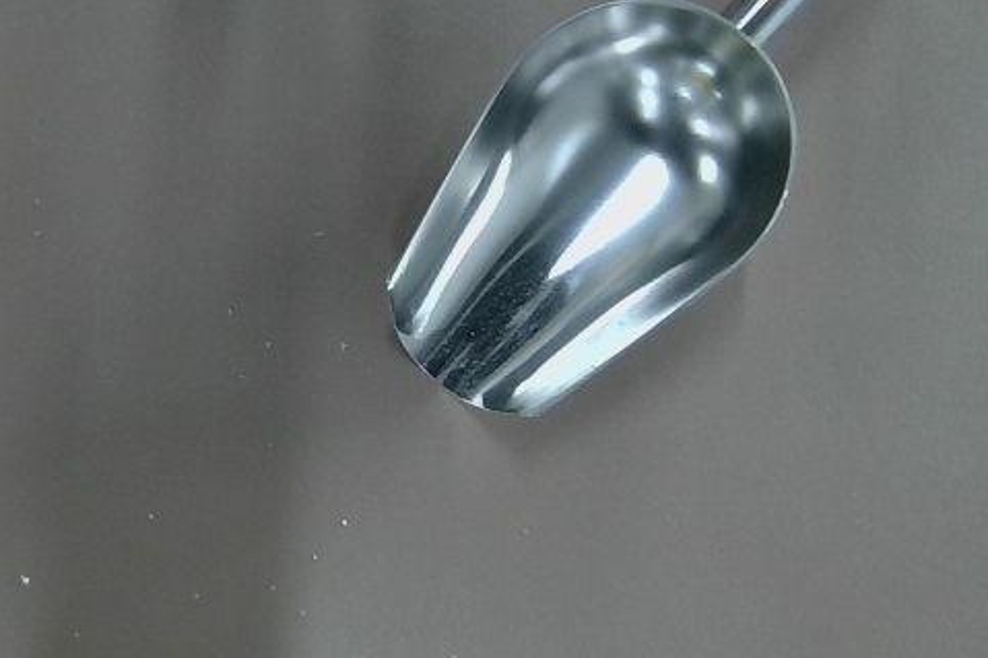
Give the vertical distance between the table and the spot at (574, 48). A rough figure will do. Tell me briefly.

Measured up from the table, the spot at (574, 48) is at 4 centimetres.

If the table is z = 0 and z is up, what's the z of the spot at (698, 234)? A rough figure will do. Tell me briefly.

The spot at (698, 234) is 3 centimetres above the table.

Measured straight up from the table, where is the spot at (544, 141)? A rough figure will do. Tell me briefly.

The spot at (544, 141) is 3 centimetres above the table.

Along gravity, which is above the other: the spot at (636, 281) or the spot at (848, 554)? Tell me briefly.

The one that's higher is the spot at (636, 281).

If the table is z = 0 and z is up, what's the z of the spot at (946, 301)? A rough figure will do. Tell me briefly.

Relative to the table, the height of the spot at (946, 301) is 0 centimetres.

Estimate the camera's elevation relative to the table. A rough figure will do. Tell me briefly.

The lens's height over the table is 34 centimetres.

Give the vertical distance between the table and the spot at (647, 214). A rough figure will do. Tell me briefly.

The spot at (647, 214) is 3 centimetres above the table.

